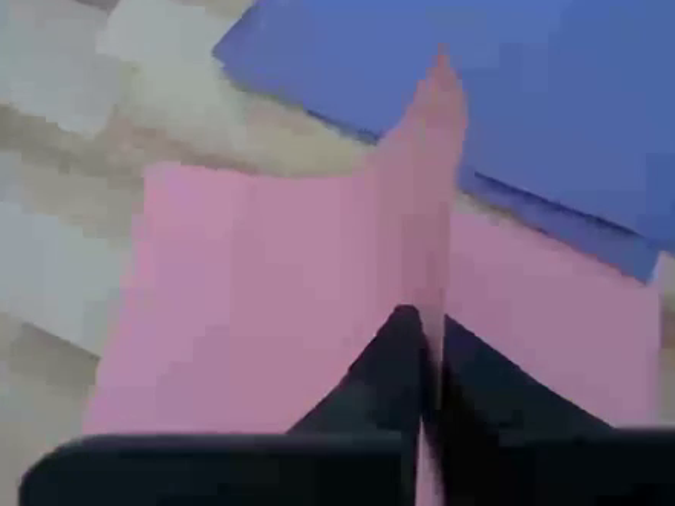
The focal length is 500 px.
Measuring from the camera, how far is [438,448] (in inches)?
3.27

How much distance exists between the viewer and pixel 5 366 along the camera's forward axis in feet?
0.782

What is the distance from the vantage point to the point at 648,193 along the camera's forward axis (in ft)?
0.677

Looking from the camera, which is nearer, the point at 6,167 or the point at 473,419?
the point at 473,419

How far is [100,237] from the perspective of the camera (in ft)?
0.809

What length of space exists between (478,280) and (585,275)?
46 mm

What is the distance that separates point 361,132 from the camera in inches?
9.32

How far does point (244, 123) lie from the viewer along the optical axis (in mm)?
249

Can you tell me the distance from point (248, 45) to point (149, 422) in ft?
0.609

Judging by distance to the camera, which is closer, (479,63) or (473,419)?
(473,419)

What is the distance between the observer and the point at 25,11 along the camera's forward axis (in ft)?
0.945

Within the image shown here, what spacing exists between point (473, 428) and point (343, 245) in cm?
16.2

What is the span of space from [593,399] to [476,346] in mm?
142

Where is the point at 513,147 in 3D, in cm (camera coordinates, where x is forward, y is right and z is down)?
(22.1, 8.1, -4.8)

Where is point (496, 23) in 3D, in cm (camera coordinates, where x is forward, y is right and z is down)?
(23.7, 7.9, -11.4)

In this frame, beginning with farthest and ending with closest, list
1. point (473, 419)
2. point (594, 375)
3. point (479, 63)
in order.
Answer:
point (479, 63) → point (594, 375) → point (473, 419)

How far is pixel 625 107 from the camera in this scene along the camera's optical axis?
0.217 m

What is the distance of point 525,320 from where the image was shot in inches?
8.01

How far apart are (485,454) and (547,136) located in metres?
0.194

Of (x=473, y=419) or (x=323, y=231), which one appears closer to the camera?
(x=473, y=419)

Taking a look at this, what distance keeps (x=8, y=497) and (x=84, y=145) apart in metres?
0.164

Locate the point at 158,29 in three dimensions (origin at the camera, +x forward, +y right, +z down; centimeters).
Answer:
(27.1, -9.5, -12.0)

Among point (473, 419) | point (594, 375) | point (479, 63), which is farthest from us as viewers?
point (479, 63)
